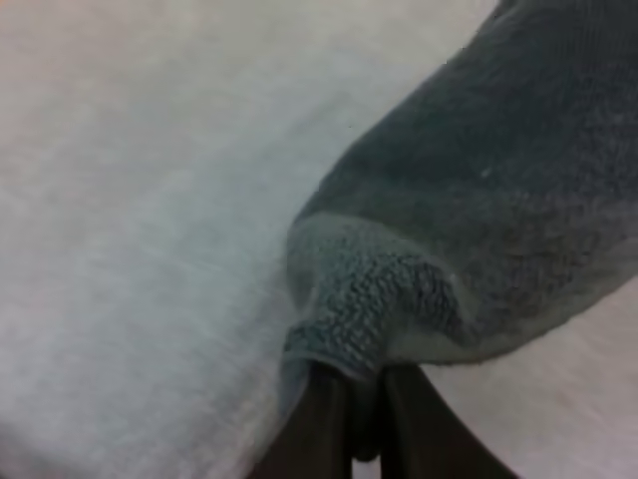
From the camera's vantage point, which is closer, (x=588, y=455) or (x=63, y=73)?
(x=588, y=455)

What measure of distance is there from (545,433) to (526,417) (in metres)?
0.01

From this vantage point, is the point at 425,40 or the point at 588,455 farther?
the point at 425,40

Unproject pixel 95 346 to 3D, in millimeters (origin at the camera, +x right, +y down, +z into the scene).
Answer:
(-166, 67, 428)

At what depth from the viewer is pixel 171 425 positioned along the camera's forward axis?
409 mm

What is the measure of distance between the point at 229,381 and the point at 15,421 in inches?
5.75

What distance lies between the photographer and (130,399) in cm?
41.6

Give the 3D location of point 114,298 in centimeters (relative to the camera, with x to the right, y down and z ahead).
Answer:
(-15.6, 3.5, 43.8)

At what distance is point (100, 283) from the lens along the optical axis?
1.451 feet

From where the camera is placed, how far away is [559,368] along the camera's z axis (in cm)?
41.5

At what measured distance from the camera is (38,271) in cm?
44.6

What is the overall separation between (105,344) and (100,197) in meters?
0.11

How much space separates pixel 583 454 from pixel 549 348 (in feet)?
0.23

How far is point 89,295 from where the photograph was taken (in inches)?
17.31

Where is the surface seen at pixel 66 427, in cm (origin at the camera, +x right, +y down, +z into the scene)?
(-17.8, 11.9, 41.1)

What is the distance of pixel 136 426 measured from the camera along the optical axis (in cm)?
41.0

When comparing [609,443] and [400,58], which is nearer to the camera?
[609,443]

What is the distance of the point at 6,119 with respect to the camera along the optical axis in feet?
1.59

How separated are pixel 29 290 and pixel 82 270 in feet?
0.13

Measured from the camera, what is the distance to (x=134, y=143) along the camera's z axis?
47.7 centimetres

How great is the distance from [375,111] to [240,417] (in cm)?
25.2
